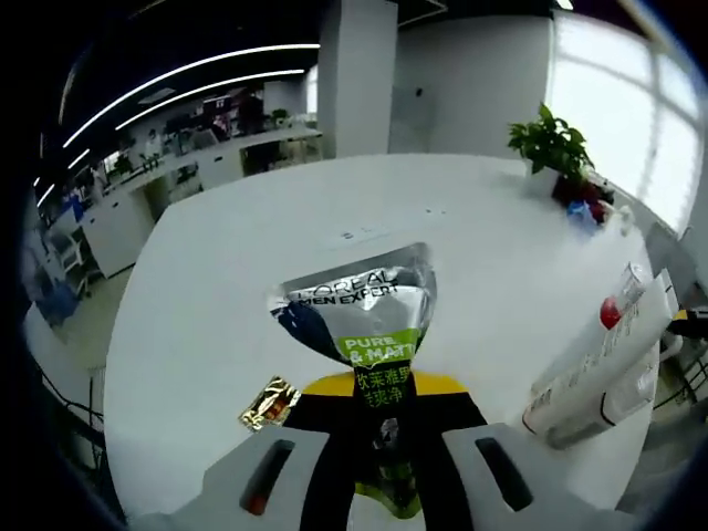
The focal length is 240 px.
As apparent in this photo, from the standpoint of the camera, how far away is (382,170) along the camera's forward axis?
73.5 centimetres

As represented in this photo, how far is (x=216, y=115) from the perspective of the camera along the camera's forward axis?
2.651m

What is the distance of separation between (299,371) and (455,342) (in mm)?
169

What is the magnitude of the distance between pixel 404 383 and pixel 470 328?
0.195 metres

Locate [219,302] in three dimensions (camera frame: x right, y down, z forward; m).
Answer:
(-0.216, 0.040, 0.268)

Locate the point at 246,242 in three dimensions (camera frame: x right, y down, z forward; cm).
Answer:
(-24.0, -5.6, 38.0)

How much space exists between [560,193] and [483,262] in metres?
0.762

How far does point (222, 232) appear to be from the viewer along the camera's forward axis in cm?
40.8

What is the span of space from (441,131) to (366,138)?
0.925 m

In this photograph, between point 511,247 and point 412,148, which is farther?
point 412,148

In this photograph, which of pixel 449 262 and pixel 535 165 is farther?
pixel 535 165

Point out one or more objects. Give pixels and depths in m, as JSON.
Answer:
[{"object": "silver tube", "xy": [371, 314], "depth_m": 0.097}]

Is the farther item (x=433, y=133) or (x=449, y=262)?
(x=433, y=133)

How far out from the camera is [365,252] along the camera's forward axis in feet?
1.197

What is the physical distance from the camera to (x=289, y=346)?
0.230 metres

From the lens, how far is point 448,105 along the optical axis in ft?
7.031

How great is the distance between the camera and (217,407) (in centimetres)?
16.3

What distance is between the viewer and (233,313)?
257 mm
